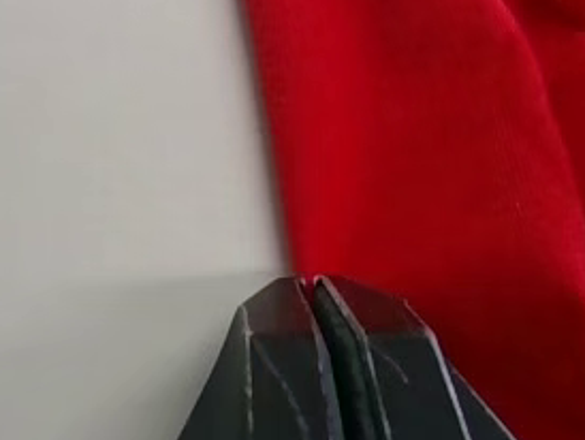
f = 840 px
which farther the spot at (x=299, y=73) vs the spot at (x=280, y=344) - the spot at (x=299, y=73)
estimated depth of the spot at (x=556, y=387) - 92mm
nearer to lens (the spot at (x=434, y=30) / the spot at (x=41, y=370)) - the spot at (x=41, y=370)
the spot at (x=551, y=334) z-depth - 93mm
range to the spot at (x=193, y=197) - 108mm
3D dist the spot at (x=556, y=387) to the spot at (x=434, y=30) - 53mm
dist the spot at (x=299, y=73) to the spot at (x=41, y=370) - 53mm
